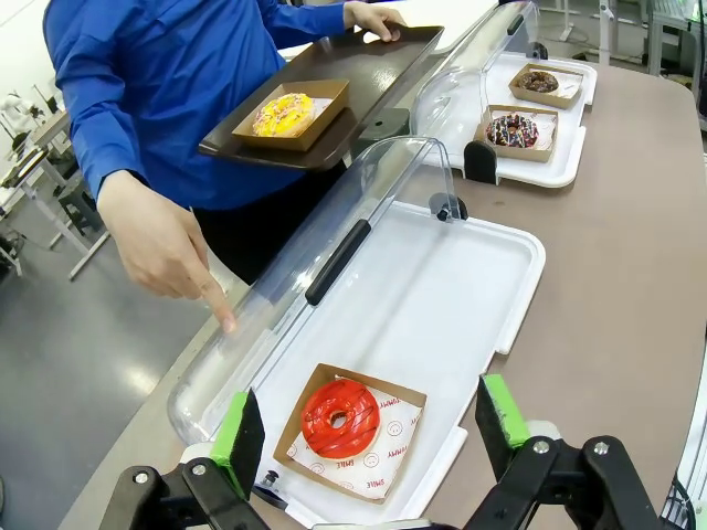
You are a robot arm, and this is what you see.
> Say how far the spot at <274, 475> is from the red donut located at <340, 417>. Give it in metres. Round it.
Somewhere around 0.10 metres.
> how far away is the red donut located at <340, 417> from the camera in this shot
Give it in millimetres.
Close to 438 millimetres.
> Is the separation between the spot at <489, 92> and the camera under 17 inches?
No.
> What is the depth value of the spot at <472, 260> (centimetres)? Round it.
It's 54 centimetres away.
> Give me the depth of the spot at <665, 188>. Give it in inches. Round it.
Looks like 20 inches.
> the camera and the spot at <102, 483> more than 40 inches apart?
Yes.
